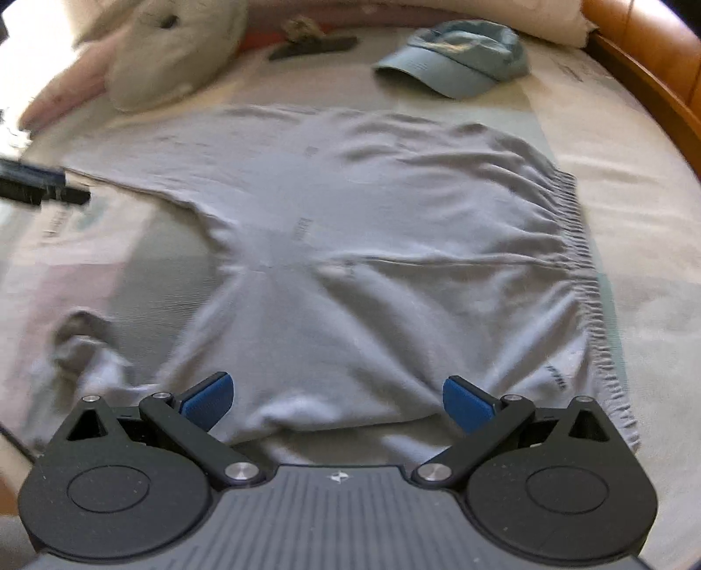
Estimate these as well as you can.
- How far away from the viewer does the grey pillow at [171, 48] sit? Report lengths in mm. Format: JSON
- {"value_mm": 390}
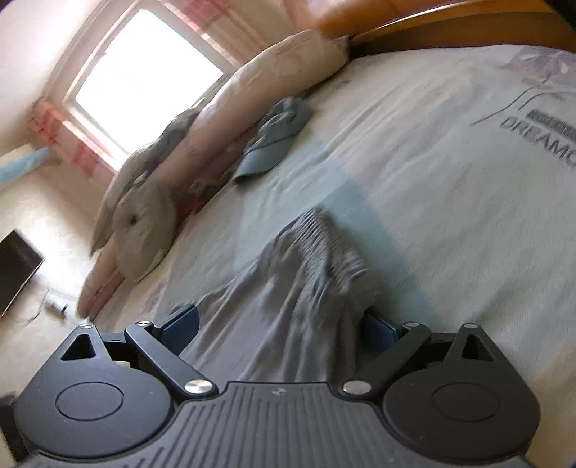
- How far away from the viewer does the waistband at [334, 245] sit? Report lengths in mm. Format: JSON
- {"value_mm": 154}
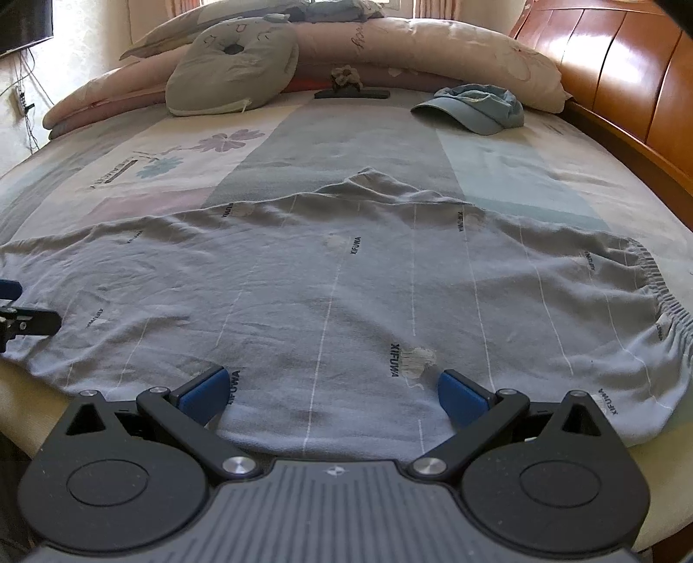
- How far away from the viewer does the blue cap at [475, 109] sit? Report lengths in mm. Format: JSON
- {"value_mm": 454}
